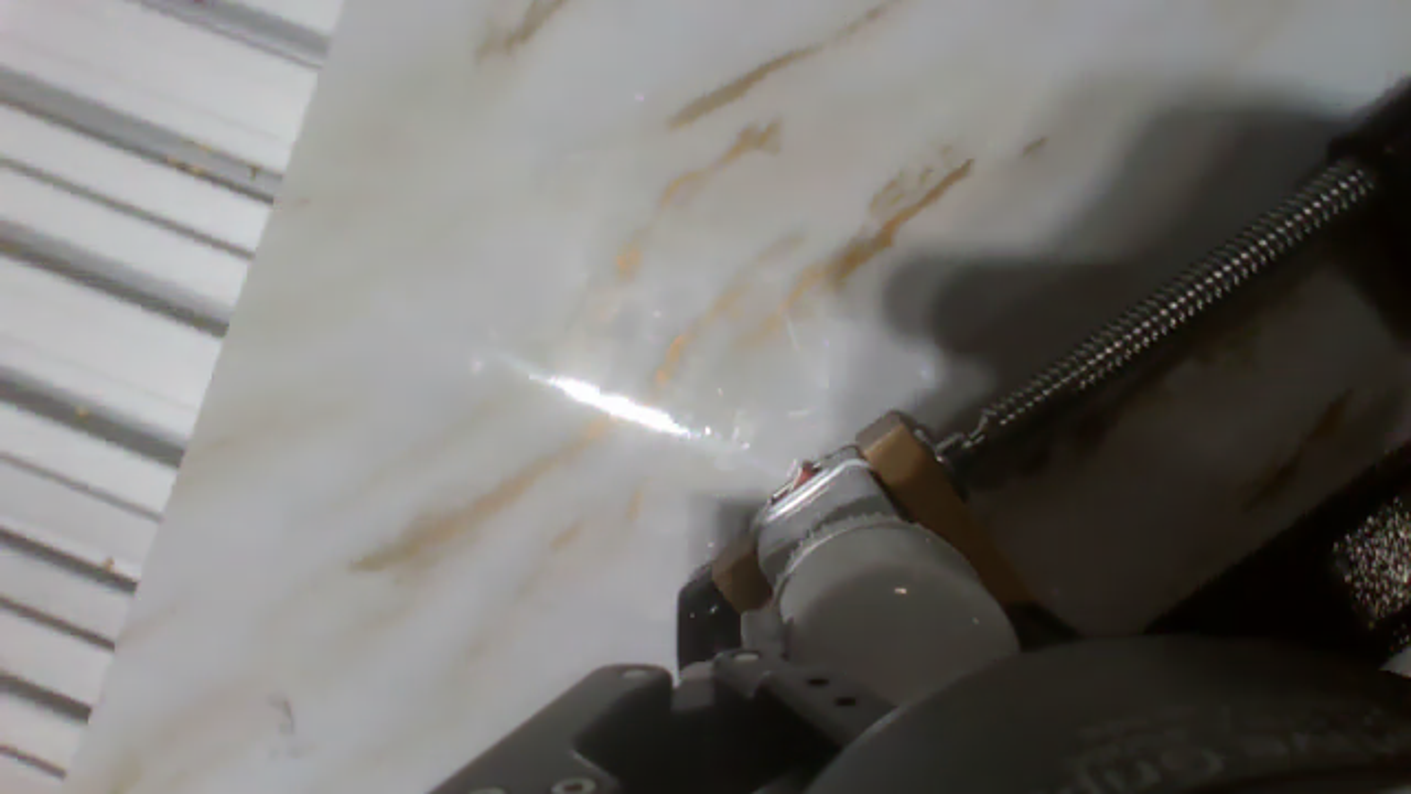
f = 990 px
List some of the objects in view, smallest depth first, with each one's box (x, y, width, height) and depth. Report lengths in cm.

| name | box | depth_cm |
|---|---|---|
| white slatted panel | [0, 0, 315, 170] | 31.0 |
| white slatted panel | [0, 106, 269, 145] | 31.2 |
| white slatted panel | [0, 168, 247, 152] | 31.3 |
| white slatted panel | [0, 256, 218, 187] | 31.5 |
| white slatted panel | [0, 404, 174, 110] | 31.8 |
| white slatted panel | [0, 459, 157, 121] | 31.9 |
| white slatted panel | [0, 545, 130, 97] | 32.1 |
| white slatted panel | [0, 609, 110, 97] | 32.2 |
| white slatted panel | [0, 690, 84, 78] | 32.3 |

